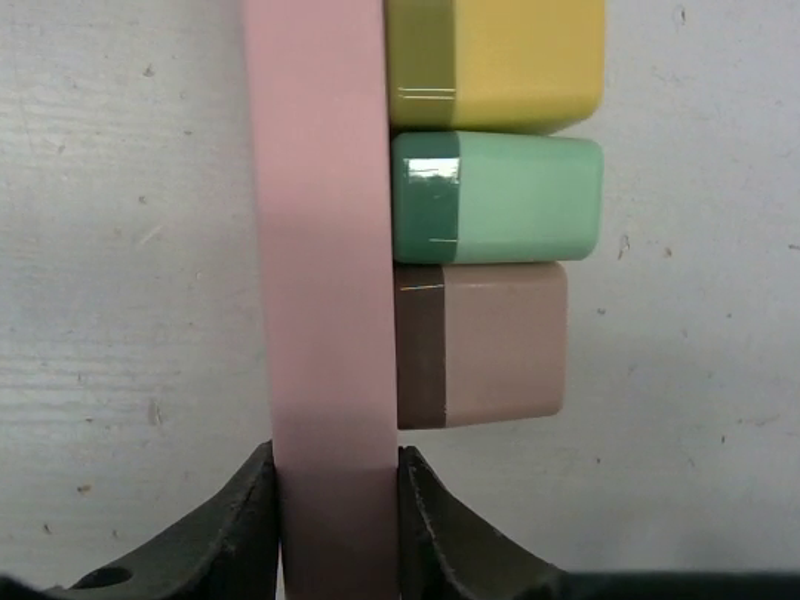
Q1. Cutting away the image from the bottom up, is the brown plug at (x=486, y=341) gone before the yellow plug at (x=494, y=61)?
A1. Yes.

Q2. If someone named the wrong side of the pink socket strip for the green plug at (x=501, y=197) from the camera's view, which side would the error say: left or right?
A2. Left.

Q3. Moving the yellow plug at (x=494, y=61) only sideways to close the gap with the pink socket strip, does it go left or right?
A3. Left.

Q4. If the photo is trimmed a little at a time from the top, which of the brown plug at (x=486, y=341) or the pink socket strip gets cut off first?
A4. The pink socket strip.

